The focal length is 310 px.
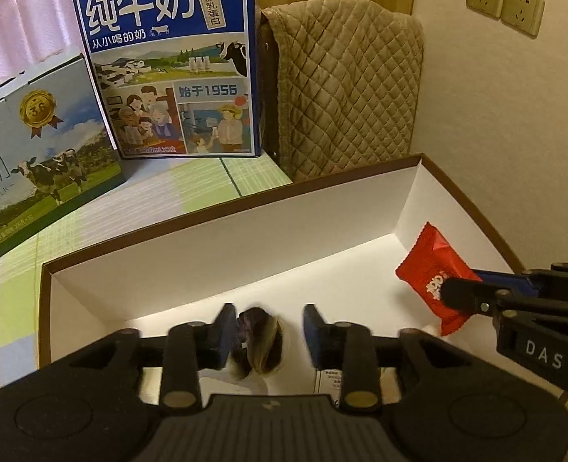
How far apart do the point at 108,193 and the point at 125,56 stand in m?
0.195

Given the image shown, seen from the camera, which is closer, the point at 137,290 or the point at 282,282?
the point at 137,290

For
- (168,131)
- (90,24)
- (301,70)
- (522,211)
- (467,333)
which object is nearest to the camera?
(467,333)

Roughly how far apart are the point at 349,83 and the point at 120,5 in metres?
0.433

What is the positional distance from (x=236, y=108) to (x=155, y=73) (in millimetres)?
118

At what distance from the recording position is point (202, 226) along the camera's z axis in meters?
0.224

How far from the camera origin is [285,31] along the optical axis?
0.410m

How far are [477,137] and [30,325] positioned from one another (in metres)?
0.872

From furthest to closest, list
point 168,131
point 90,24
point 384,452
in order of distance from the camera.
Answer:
point 168,131 → point 90,24 → point 384,452

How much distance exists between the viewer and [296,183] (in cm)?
23.7

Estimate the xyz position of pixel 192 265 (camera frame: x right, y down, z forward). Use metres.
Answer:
(-0.076, 0.028, 0.252)

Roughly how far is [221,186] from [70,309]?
0.826 feet

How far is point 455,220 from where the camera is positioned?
9.93 inches

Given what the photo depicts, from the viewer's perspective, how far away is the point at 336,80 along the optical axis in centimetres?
51.9

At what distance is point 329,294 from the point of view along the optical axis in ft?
1.004

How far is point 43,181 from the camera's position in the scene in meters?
0.311

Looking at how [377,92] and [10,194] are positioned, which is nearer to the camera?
[10,194]

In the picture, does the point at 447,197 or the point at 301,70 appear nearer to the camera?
the point at 447,197

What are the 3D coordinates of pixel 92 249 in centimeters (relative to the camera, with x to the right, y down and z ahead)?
(-14.0, 1.3, 19.7)

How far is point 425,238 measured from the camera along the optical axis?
19.4 cm

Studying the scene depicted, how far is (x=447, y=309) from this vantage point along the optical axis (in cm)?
17.6

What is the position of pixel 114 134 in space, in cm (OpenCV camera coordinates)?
(-25.3, -14.6, 40.0)

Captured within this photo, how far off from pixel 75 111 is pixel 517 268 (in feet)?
1.560
